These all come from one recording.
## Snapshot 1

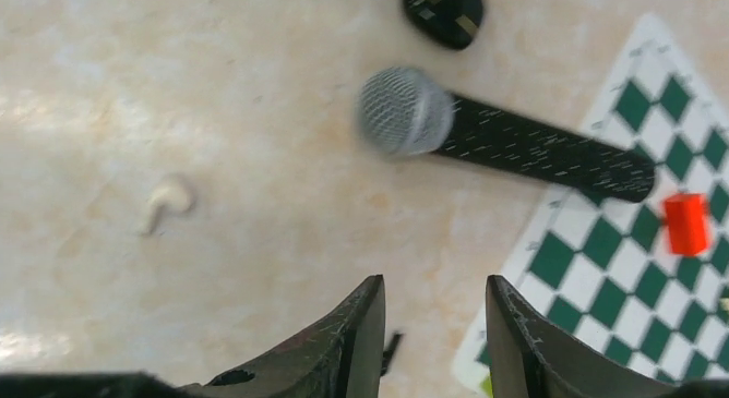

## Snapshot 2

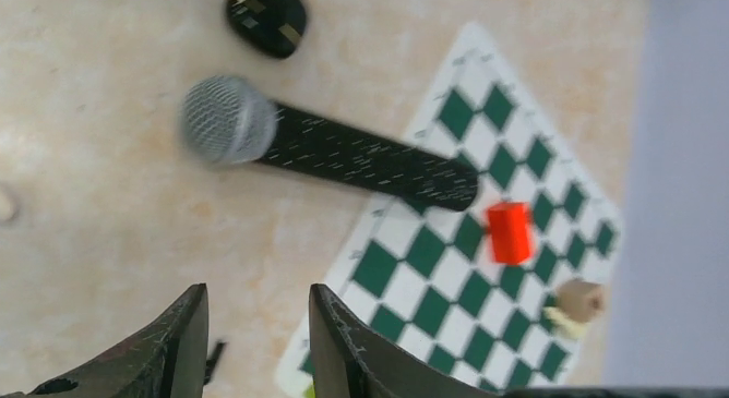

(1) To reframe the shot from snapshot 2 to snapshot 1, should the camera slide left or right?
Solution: left
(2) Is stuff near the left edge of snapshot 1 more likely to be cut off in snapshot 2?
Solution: yes
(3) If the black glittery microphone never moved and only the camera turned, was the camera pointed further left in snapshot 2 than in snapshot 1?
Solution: no
